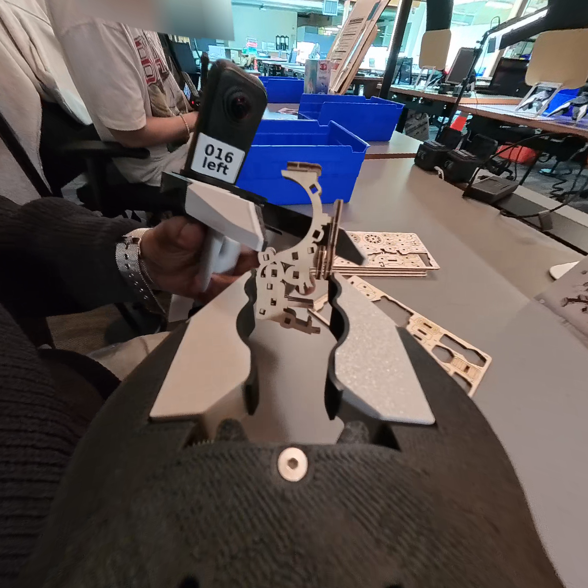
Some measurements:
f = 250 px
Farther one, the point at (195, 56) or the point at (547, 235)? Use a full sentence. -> Comparing the point at (547, 235) and the point at (195, 56), the more distant object is the point at (195, 56).
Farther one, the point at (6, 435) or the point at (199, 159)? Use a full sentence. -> Out of the point at (6, 435) and the point at (199, 159), the one further from the camera is the point at (199, 159).
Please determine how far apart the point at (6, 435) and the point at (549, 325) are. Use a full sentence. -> Measured point to point, the point at (6, 435) and the point at (549, 325) are 46.0 cm apart.
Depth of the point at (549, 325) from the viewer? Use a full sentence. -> The estimated depth of the point at (549, 325) from the camera is 27.8 cm.
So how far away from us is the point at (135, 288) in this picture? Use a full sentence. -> The estimated depth of the point at (135, 288) from the camera is 25.4 cm.
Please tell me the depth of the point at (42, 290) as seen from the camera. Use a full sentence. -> The point at (42, 290) lies at roughly 25.0 cm from the camera.
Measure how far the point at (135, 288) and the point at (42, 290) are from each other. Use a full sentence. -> The distance from the point at (135, 288) to the point at (42, 290) is 9.2 cm.
